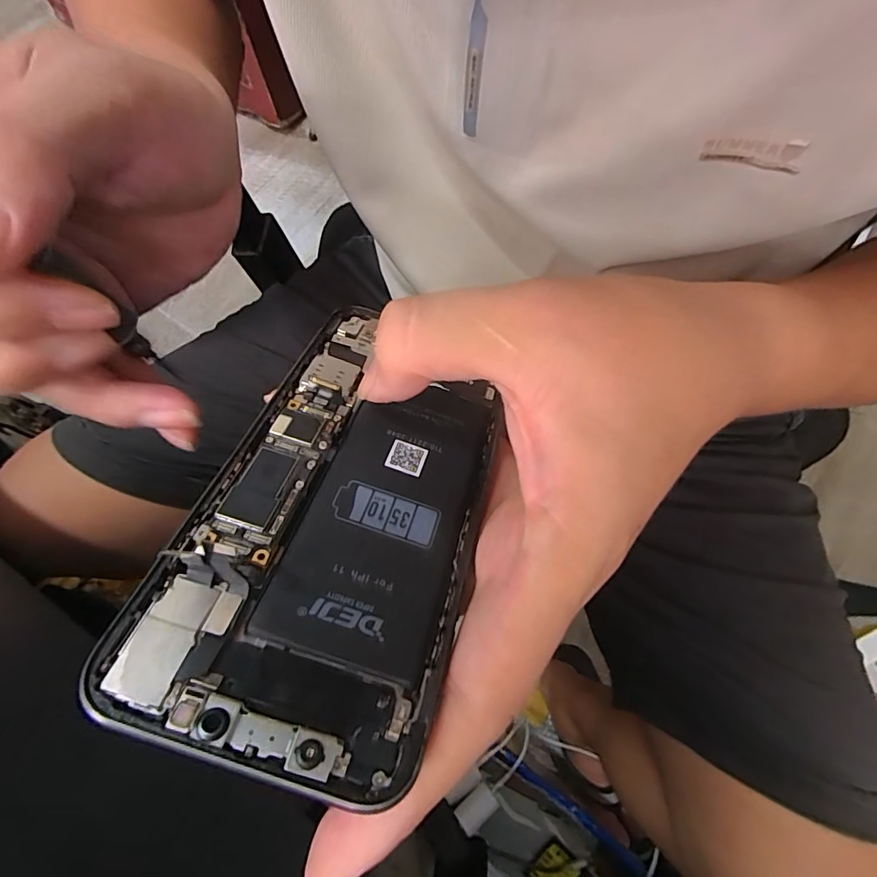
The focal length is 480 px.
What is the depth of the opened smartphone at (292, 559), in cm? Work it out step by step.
Edge pixels: (372, 313), (218, 767)
Actual size across the view ~ 14.2 cm
Size in the image = sqrt((372 - 218)**2 + (767 - 313)**2) = 479 px
Distance = focal length * actual size / size in the image = 480 * 14.2 / 479 = 14.2 cm
